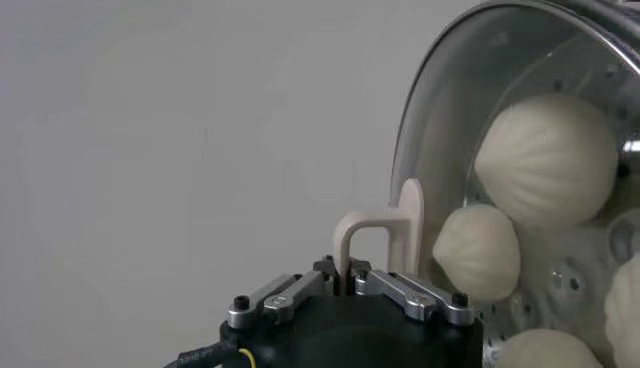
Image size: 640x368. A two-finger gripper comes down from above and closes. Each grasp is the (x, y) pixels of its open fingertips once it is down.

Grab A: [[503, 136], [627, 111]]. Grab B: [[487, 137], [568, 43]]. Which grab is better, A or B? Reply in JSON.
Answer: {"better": "A", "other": "misses"}

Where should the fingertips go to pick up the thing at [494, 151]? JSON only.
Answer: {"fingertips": [[524, 235], [530, 92]]}

